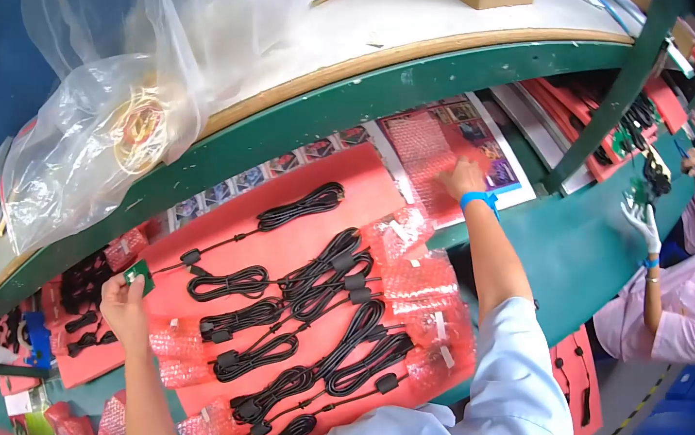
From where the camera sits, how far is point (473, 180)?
50.5 centimetres

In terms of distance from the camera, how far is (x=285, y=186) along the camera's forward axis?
485 millimetres

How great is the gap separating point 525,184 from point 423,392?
518 mm

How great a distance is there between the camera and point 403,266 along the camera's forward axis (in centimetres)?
44.1

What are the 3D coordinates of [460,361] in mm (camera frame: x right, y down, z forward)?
(183, 214, 400)

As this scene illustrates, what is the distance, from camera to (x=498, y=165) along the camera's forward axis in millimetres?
649

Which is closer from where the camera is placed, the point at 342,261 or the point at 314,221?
the point at 342,261

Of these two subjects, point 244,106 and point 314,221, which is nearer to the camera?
point 244,106

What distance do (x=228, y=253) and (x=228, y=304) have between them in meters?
0.083

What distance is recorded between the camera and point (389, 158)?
678 mm

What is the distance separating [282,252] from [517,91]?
0.810 m

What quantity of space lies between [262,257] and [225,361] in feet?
0.573

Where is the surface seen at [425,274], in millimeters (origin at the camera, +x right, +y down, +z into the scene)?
(119, 82, 433)

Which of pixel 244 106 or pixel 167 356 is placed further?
pixel 167 356

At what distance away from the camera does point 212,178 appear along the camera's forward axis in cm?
22.4

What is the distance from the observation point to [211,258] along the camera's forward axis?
18.16 inches

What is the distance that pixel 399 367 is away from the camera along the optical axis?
0.397 m

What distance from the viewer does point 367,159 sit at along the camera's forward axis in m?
0.508

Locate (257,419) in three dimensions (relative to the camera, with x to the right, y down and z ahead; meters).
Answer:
(-0.129, 0.308, 0.365)

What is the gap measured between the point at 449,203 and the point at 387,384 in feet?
1.302

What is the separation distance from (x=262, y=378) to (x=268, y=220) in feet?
0.834
